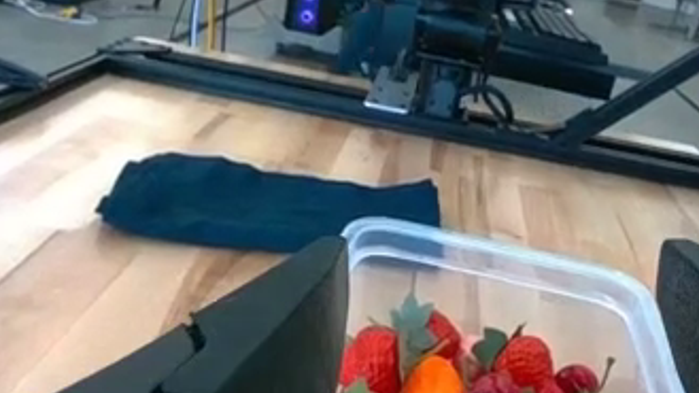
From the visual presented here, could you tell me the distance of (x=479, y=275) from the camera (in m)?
0.396

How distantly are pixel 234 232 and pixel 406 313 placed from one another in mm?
162

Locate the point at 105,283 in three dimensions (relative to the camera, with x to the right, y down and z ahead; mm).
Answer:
(-136, 48, 416)

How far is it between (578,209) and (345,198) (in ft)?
0.728

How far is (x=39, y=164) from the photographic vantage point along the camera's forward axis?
530mm

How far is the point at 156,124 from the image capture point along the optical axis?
0.637 meters

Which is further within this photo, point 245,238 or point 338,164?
point 338,164

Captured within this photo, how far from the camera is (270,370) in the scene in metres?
0.075

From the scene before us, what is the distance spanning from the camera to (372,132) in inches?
27.68

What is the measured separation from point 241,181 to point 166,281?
0.134m

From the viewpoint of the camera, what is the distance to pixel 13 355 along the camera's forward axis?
0.354m

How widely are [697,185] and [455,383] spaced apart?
0.530 m

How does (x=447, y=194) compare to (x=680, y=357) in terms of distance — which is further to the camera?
(x=447, y=194)

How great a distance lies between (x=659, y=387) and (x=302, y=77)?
58.3cm

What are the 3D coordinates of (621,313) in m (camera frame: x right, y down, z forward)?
(0.153, 0.066, 0.376)

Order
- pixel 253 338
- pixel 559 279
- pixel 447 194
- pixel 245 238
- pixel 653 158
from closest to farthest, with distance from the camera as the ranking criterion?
pixel 253 338, pixel 559 279, pixel 245 238, pixel 447 194, pixel 653 158

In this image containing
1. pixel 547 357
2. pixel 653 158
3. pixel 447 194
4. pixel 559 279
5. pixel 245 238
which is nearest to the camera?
pixel 547 357

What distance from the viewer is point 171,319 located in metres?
0.392

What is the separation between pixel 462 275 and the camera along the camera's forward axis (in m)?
0.397

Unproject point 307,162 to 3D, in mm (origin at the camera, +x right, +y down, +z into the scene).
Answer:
(-35, -31, 614)

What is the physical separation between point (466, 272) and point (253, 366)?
337 mm

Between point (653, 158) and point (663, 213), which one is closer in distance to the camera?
point (663, 213)

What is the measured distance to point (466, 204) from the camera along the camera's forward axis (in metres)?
0.588
